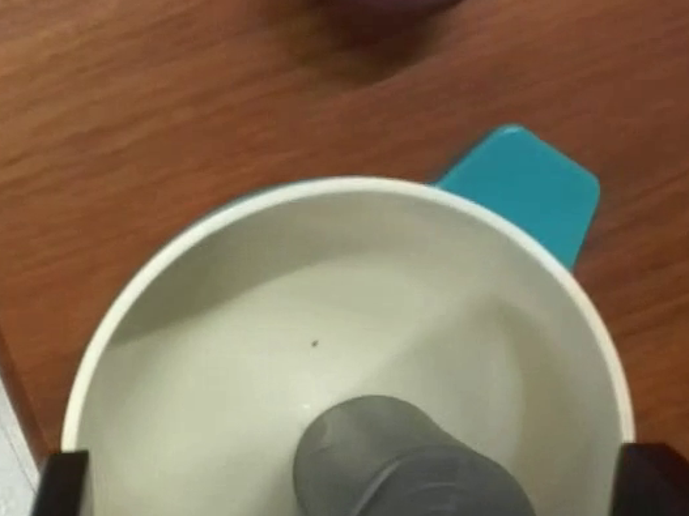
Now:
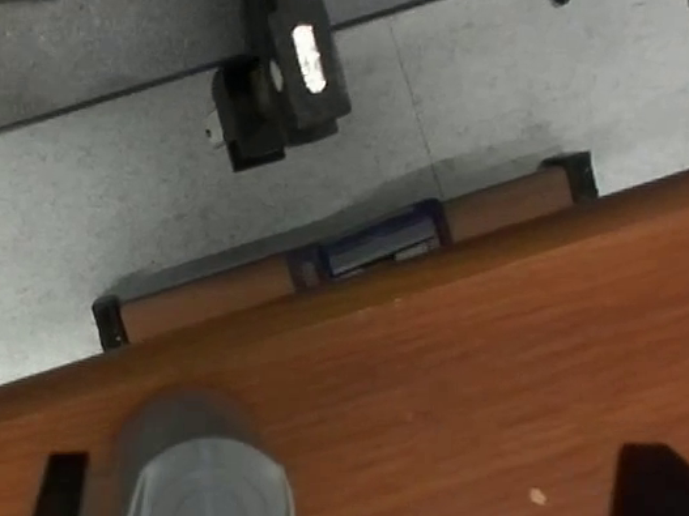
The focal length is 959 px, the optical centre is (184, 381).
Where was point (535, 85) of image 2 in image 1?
out of view
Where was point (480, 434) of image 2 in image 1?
out of view
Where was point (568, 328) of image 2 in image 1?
out of view
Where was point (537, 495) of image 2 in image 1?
out of view
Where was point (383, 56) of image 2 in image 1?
out of view
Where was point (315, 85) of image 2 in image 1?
out of view
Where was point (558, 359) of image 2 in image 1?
out of view
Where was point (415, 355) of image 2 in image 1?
out of view
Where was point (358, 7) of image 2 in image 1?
out of view
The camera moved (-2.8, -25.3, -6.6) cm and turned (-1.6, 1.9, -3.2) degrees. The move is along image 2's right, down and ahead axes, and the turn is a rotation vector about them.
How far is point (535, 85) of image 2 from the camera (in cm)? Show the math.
Match in image 1: out of view, so can't triangulate
Estimated depth ≈ 98.2 cm
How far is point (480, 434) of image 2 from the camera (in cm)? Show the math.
Match in image 1: out of view, so can't triangulate
Estimated depth ≈ 28.3 cm
